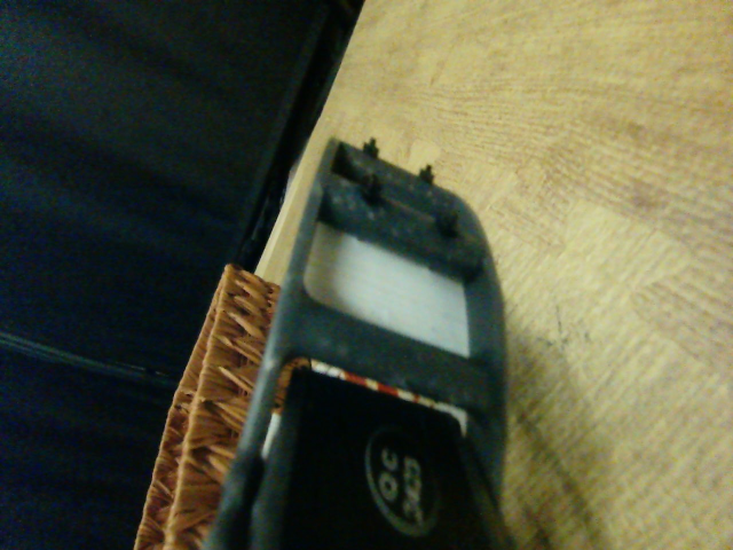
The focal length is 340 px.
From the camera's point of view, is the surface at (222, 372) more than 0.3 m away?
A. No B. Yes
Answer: A
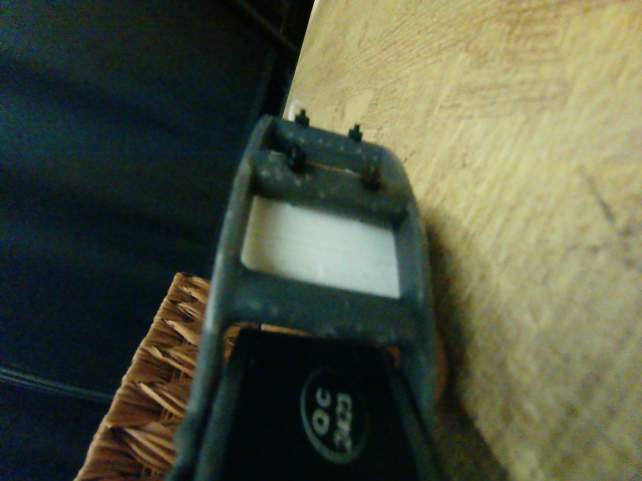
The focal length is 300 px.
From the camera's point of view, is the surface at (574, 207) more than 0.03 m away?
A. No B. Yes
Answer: B
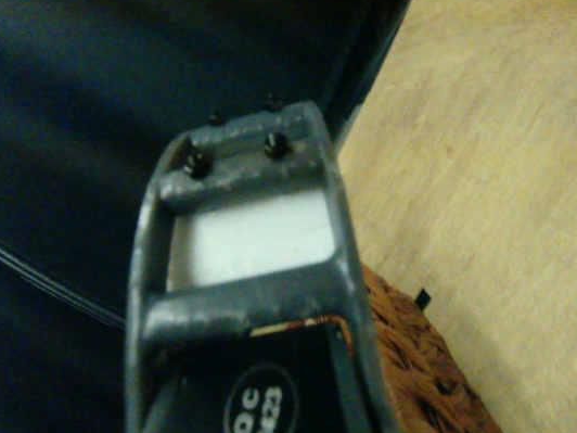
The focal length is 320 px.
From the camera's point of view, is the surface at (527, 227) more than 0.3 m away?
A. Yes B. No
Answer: B
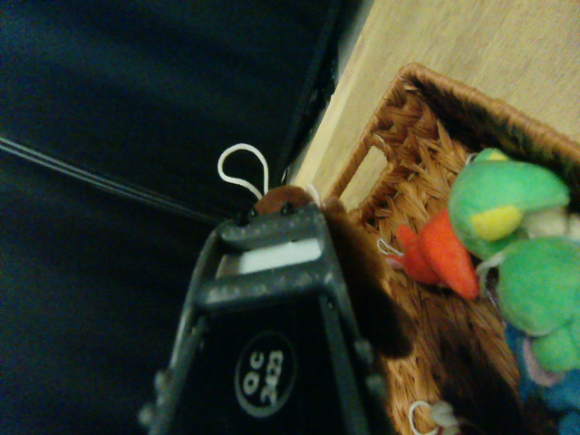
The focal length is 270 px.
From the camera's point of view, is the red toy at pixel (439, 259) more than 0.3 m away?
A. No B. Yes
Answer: A
